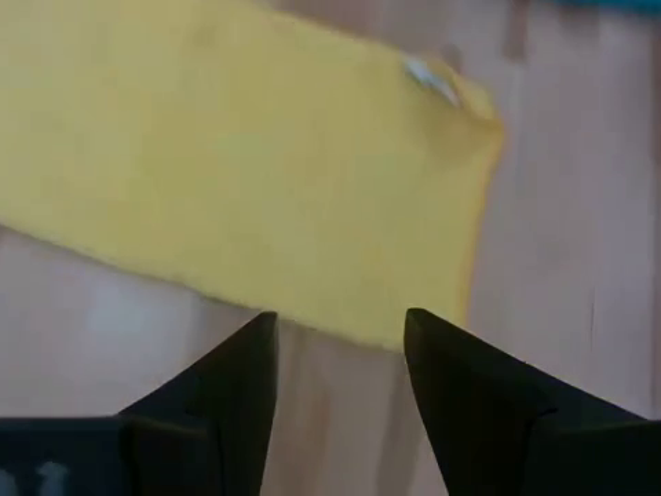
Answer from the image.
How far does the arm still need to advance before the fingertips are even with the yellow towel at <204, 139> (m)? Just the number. 0.115
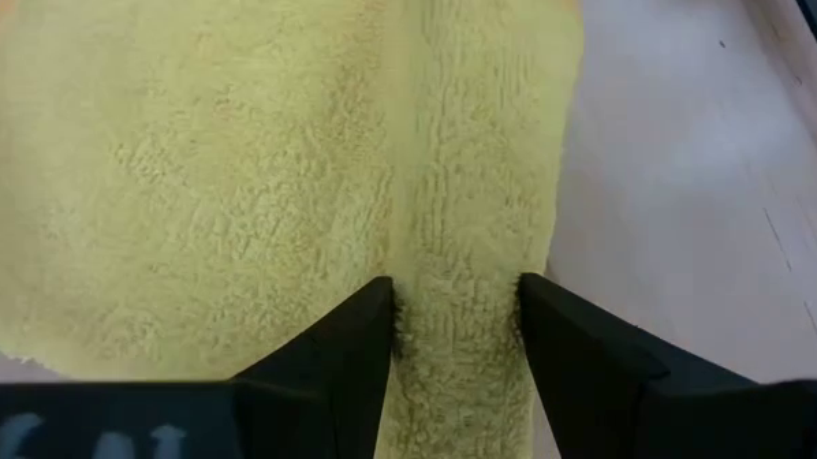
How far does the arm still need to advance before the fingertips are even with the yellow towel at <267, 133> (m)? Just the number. 0.036
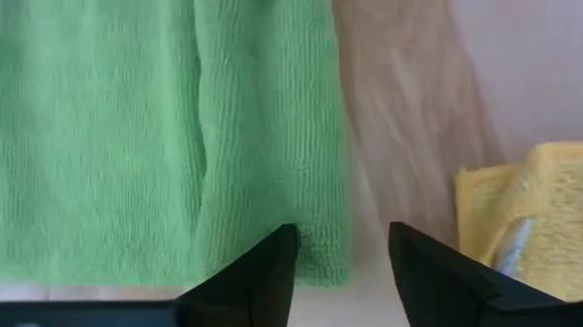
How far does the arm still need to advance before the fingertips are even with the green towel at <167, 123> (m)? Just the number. 0.026
